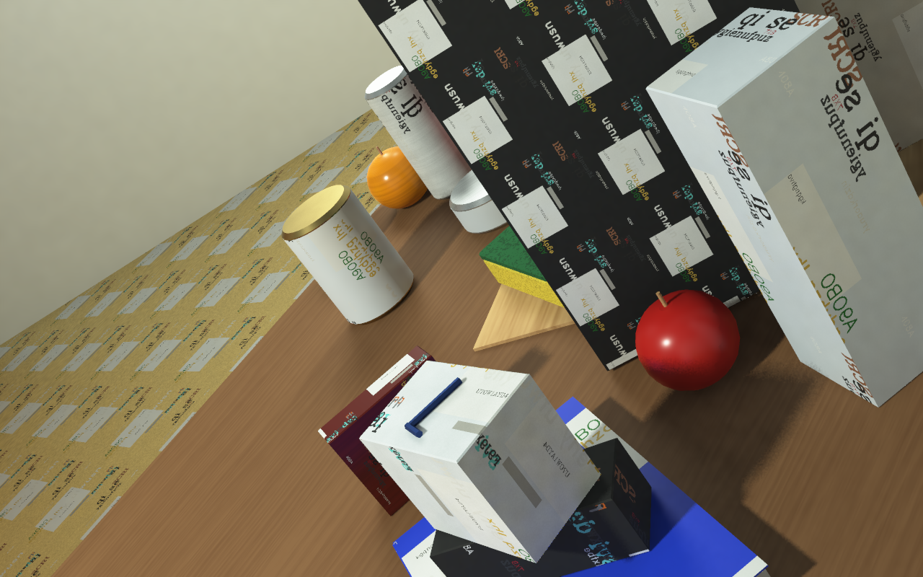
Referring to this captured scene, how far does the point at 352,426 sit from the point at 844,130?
35.9 centimetres

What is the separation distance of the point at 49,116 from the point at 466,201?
3.590 m

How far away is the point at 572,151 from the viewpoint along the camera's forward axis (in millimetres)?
656

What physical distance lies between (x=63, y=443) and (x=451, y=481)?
3038 millimetres

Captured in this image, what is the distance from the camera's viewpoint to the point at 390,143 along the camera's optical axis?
149.02 inches

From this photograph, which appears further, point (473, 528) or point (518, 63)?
point (518, 63)

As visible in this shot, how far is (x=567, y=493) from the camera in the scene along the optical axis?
54.2 cm

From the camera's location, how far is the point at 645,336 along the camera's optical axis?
2.136ft

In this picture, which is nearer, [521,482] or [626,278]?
[521,482]

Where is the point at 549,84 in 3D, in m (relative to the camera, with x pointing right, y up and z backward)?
(0.050, 0.116, -0.636)

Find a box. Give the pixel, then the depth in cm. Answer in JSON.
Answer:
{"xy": [807, 191], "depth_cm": 52.2}

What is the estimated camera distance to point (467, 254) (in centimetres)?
100.1

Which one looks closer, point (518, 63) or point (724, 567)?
point (724, 567)

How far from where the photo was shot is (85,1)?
4005 mm

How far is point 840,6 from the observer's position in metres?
0.692

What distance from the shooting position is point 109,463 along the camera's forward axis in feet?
9.798

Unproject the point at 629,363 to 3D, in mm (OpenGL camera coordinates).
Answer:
(110, -49, -730)

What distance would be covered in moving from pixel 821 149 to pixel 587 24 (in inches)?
6.44
